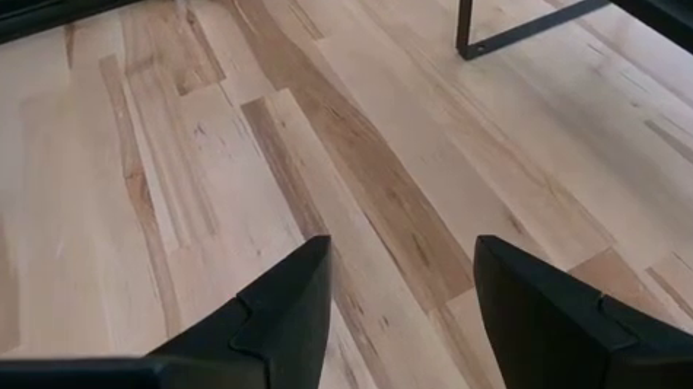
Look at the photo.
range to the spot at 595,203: 12.4 inches
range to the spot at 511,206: 12.6 inches
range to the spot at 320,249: 3.8 inches
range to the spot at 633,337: 2.4 inches
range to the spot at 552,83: 15.1 inches
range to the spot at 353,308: 11.4 inches
